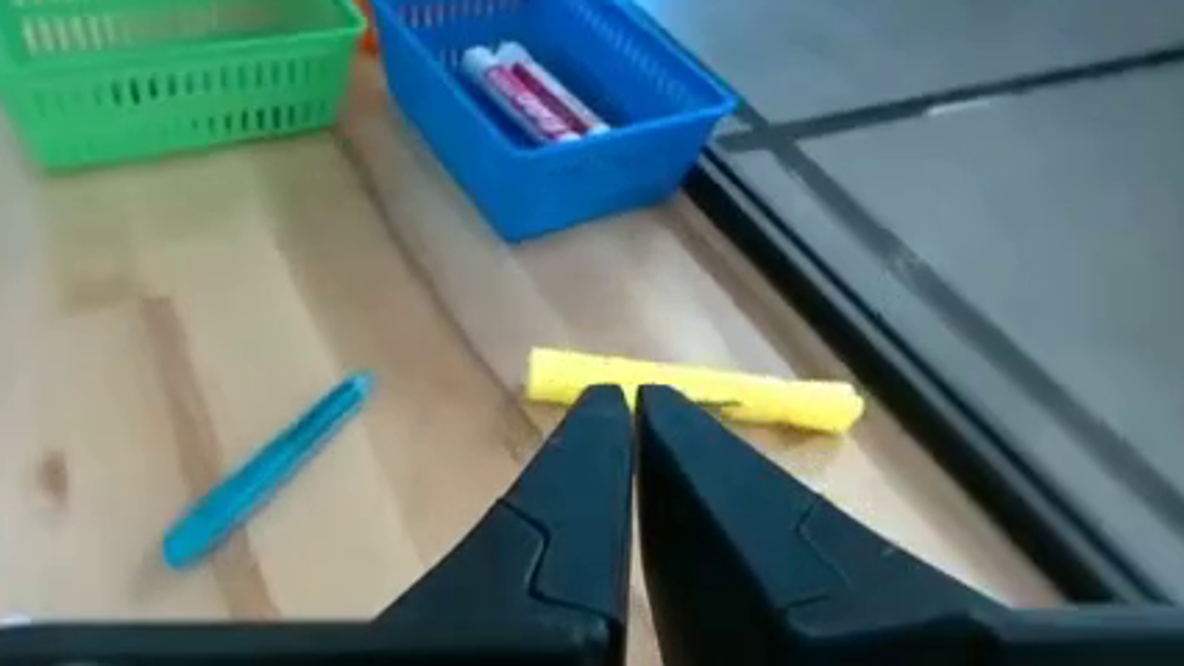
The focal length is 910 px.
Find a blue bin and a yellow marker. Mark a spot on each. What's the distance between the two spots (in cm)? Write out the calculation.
Blue bin: pixel (525, 1), depth ≈ 47.3 cm
Yellow marker: pixel (748, 397), depth ≈ 32.2 cm
Offset in the image plane ≈ 20.4 cm
Depth offset = 47.3 - 32.2 = 15.1 cm
Total distance = √(offset in the image plane² + depth offset²) = √(20.4² + 15.1²) = 25.4 cm
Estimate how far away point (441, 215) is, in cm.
39.3
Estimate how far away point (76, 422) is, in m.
0.292
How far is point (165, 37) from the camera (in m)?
0.448
